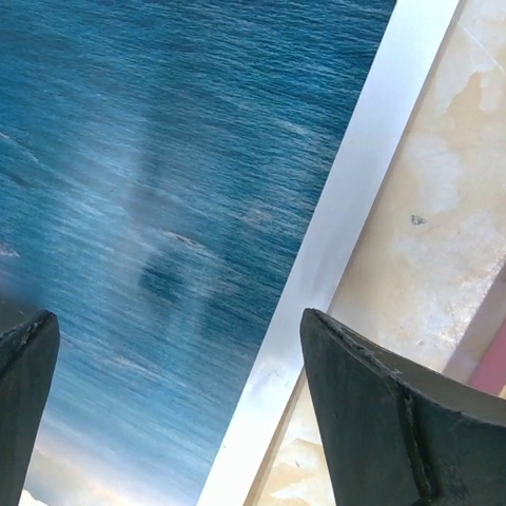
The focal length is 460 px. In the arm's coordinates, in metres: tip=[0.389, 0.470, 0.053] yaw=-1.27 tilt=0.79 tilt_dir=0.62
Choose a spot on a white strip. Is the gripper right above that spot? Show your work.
White strip: at (419, 21)
Spot straight below the gripper: (200, 302)
Error right in the image: about 0.068 m
Error up in the image: about 0.092 m
Image right, in the arm's axes = (cos(yaw), sin(yaw)) = (cos(-1.27), sin(-1.27)) = (0.296, -0.955)
Image up, in the arm's axes = (-sin(yaw), cos(yaw)) = (0.955, 0.296)
Move = error right * image right + error up * image up = 0.068 * (0.296, -0.955) + 0.092 * (0.955, 0.296) = (0.108, -0.038) m
Goal = tip + move = (0.389, 0.470) + (0.108, -0.038) = (0.497, 0.432) m
Distance to move = sqrt(0.108^2 + (-0.038)^2) = 0.114 m
Lined up (within 0.02 m)? 0.114 >= 0.02, so no
